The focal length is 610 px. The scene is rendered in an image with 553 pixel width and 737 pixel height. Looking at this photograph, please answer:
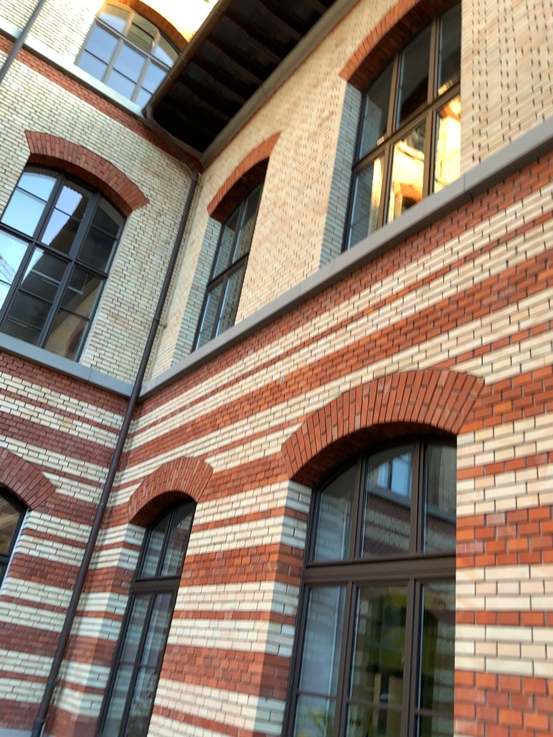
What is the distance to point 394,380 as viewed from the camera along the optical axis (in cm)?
445

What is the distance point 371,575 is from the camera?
4133 mm

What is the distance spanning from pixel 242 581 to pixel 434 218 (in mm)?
3272

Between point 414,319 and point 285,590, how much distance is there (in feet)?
7.40

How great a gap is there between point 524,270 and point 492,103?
158 centimetres

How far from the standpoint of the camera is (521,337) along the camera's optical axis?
3621 millimetres

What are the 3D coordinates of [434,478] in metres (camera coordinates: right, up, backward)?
(1.08, -0.79, -4.14)

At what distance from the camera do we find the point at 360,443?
461 cm

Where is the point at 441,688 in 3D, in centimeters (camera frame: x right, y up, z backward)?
(98, -194, -363)

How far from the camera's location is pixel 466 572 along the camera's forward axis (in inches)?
128

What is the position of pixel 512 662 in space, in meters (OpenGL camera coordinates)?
(1.11, -1.41, -2.86)

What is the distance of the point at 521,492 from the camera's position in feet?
10.5

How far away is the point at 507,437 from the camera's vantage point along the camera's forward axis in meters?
3.42

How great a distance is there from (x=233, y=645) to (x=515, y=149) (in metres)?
4.15

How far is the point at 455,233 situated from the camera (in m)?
4.53

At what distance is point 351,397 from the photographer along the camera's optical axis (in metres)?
4.80
